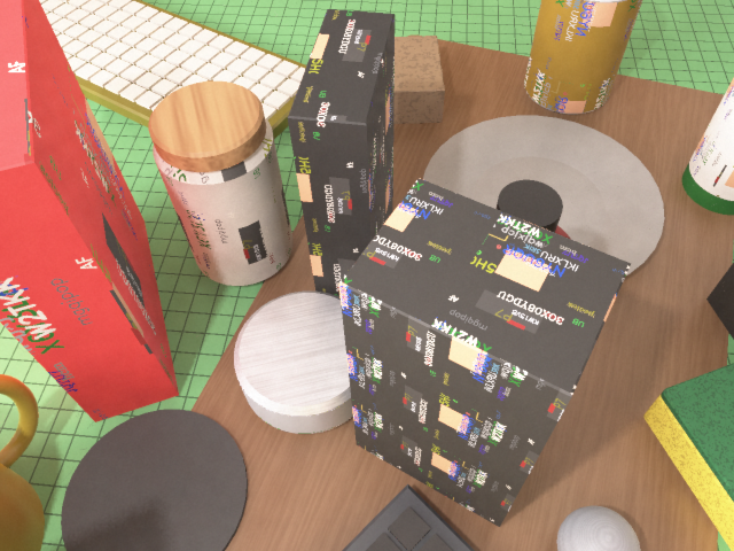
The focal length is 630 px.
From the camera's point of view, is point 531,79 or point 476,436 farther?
point 531,79

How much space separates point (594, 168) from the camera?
0.493 metres

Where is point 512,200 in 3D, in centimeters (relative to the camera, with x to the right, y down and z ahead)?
(6.8, -3.5, 29.7)

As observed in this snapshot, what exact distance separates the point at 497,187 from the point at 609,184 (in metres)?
0.085

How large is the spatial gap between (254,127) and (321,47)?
0.062 meters

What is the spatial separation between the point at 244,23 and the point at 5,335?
0.380 meters

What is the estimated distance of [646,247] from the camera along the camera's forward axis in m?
0.439

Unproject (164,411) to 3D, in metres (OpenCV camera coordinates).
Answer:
(-0.124, 0.083, 0.387)

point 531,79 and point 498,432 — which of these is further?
point 531,79

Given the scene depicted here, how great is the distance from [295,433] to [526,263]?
196 millimetres

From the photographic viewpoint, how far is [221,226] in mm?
387

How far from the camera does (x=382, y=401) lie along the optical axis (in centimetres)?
30.2

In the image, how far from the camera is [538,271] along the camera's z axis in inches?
9.43

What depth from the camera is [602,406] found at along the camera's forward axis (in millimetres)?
386

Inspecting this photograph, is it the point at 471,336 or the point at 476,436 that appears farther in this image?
the point at 476,436

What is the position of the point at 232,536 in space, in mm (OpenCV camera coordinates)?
(-74, 142, 344)

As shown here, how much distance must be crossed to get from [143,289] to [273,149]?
0.117m

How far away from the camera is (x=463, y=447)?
0.290m

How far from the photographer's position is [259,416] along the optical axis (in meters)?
0.380

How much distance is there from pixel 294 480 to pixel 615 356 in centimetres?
21.6

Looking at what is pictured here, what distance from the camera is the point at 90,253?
0.279m

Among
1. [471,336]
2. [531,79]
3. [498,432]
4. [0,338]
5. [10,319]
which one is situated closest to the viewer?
[471,336]

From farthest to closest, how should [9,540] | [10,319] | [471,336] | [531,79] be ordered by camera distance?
[531,79], [9,540], [10,319], [471,336]
